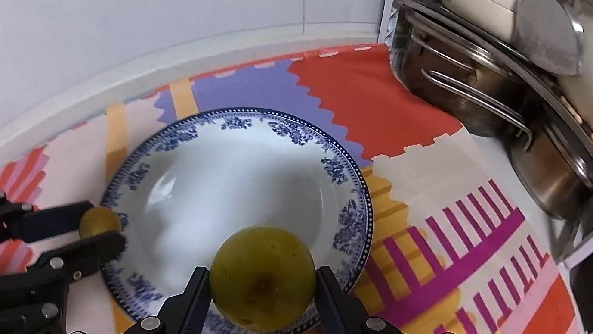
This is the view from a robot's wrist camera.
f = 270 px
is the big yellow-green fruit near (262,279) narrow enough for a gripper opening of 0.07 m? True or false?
true

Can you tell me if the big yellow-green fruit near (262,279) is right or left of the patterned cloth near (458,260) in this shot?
left

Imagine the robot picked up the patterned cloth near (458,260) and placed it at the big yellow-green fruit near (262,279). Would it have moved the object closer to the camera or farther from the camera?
closer

